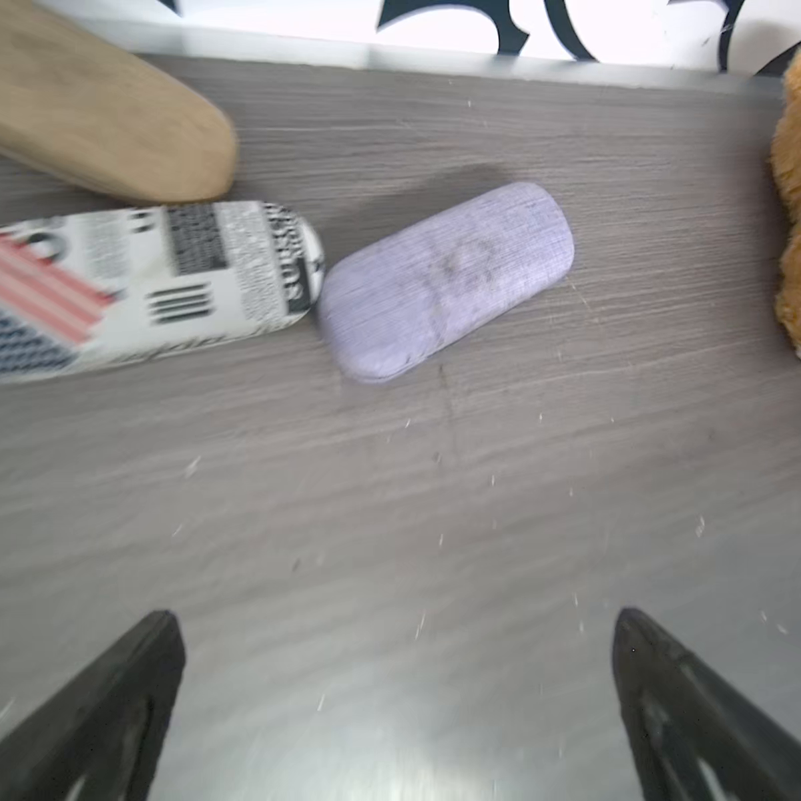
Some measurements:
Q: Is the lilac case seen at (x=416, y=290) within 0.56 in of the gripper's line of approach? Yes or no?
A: No.
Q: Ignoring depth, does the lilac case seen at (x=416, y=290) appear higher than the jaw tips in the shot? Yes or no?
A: Yes.
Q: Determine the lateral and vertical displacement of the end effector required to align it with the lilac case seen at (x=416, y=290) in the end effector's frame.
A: 1.5 cm right / 2.8 cm up.
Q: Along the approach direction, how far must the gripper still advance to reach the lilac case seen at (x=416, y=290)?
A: 15.2 cm.
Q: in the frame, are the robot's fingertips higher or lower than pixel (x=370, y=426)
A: Lower.
